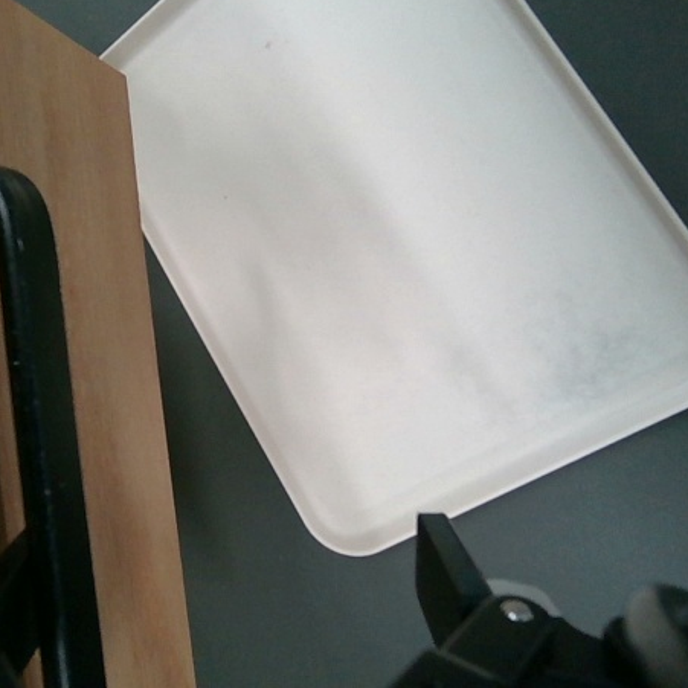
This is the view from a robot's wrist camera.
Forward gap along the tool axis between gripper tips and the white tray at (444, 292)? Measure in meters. ~0.203 m
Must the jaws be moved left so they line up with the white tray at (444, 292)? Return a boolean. False
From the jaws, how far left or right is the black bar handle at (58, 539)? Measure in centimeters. 3.6 cm to the left
